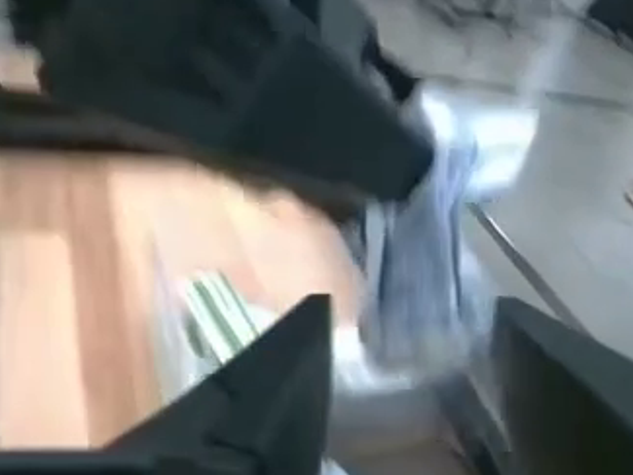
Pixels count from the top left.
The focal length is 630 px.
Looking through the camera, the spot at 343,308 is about 0.488 m away.
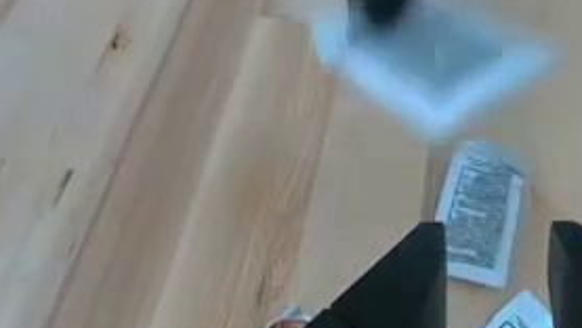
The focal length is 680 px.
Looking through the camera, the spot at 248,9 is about 0.338 m away.
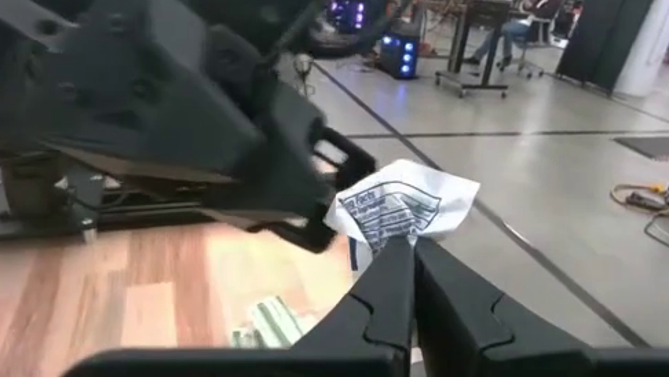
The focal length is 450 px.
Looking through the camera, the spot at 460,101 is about 4.376 m away.
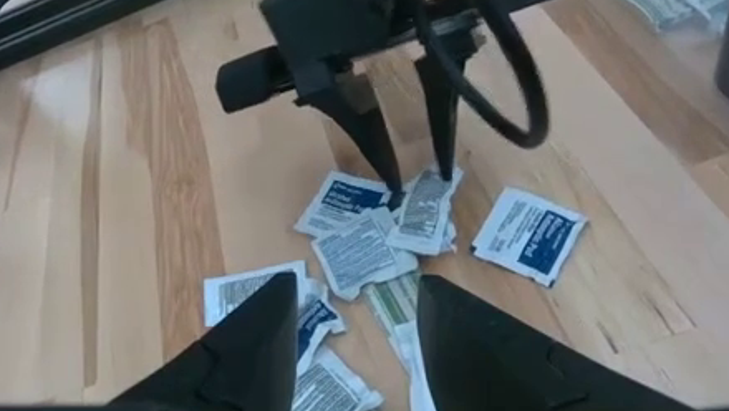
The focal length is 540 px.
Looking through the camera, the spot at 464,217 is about 0.317 m away.
